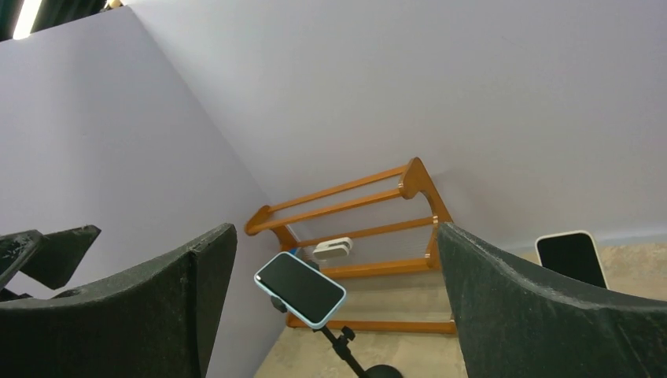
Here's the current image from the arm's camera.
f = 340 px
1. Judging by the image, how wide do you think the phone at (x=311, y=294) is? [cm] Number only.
7.3
